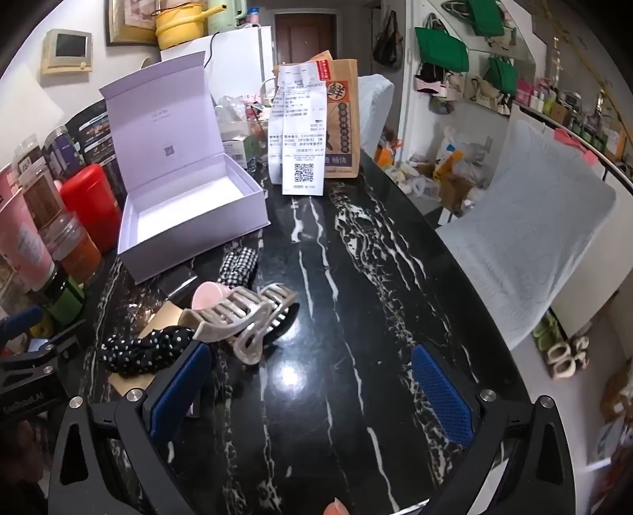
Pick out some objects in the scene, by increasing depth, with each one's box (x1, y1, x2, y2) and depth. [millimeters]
- black polka dot scrunchie: [97, 326, 195, 376]; 144 mm
- brown paper bag: [108, 301, 182, 396]; 191 mm
- black white checkered scrunchie: [218, 248, 257, 288]; 267 mm
- white paper receipt: [268, 86, 285, 185]; 370 mm
- white paper receipt: [280, 62, 327, 195]; 379 mm
- brown paper bag: [310, 51, 360, 178]; 407 mm
- white open gift box: [100, 52, 269, 284]; 430 mm

